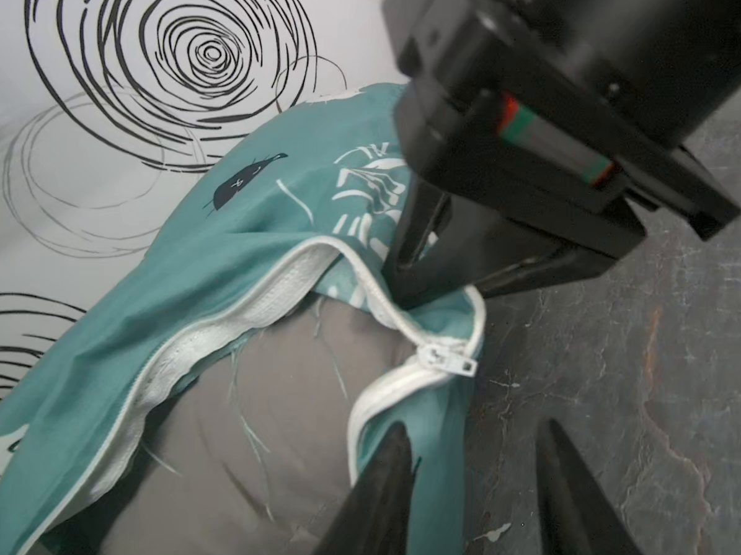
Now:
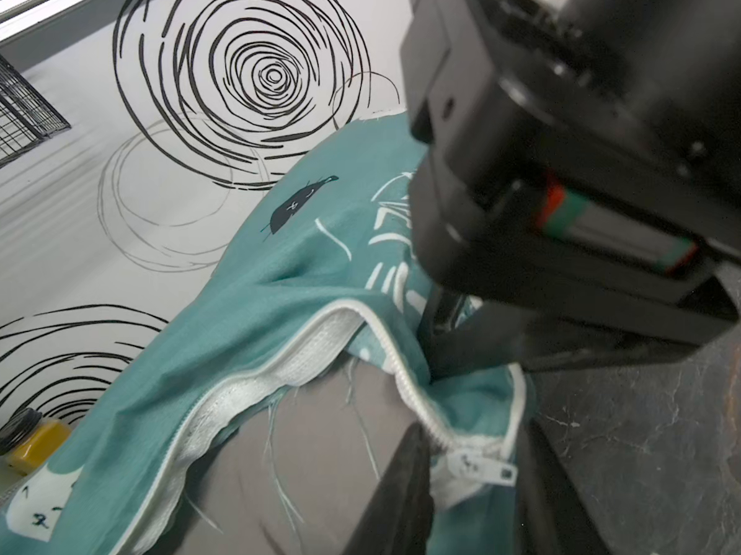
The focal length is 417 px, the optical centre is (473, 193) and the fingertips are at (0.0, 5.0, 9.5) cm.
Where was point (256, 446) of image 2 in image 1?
[219, 390]
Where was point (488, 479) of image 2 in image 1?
[452, 369]
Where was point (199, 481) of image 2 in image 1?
[156, 431]
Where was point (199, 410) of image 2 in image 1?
[160, 356]
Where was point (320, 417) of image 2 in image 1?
[287, 353]
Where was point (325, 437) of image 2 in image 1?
[293, 369]
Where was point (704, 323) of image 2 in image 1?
[618, 234]
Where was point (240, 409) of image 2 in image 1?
[203, 354]
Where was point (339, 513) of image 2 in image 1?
[307, 438]
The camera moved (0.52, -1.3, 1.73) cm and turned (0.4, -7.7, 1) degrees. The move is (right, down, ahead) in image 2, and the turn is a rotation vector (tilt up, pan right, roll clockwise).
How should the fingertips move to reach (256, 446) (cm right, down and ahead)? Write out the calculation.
Match in image 1: (219, 390)
Lens distortion: small
Corrected for the turn = (219, 390) rotated by (-0.4, 7.7, -1) degrees = (293, 384)
Disparity in y = 384 - 446 = -62 px
Pixels from centre = 384 - 193 = 191 px
Depth = (focal length × move down - pixels from centre × move ahead) / disparity = (417 × (-1.3) - 191 × 1.73) / (-62) = (-542.1 - 330.43) / (-62) = -872.53 / (-62) = 14.1 cm
Right of the camera ≈ -7.3 cm
Down from the camera ≈ 8.0 cm
Offset = (right, down, depth) - fingertips = (-7.3, 8.0, 14.1) - (0.0, 5.0, 9.5) = (-7.3, 3.0, 4.6) cm
Between the fingers? no
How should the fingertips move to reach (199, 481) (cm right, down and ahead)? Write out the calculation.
Match in image 1: (156, 431)
Lens distortion: small
Corrected for the turn = (156, 431) rotated by (-0.4, 7.7, -1) degrees = (239, 419)
Disparity in y = 419 - 481 = -62 px
Pixels from centre = 419 - 193 = 226 px
Depth = (focal length × move down - pixels from centre × move ahead) / disparity = (417 × (-1.3) - 226 × 1.73) / (-62) = (-542.1 - 390.98) / (-62) = -933.08 / (-62) = 15.0 cm
Right of the camera ≈ -9.9 cm
Down from the camera ≈ 9.7 cm
Offset = (right, down, depth) - fingertips = (-9.9, 9.7, 15.0) - (0.0, 5.0, 9.5) = (-9.9, 4.7, 5.5) cm
Between the fingers? no
